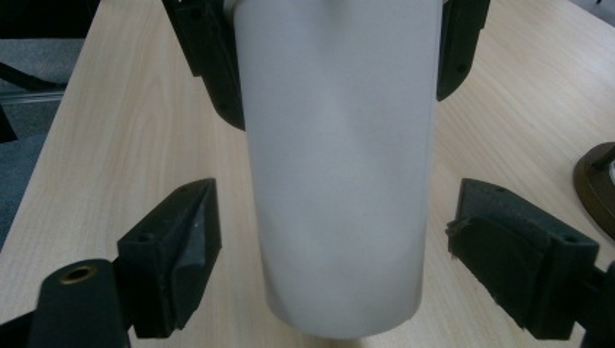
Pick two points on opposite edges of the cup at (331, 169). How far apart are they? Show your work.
Physical size: about 4.5 cm
Endpoints: (251, 169), (430, 169)
Size in pixels = 430 - 251 = 179 px
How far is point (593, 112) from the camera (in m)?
0.270
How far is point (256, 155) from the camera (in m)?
0.081
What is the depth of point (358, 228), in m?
0.075
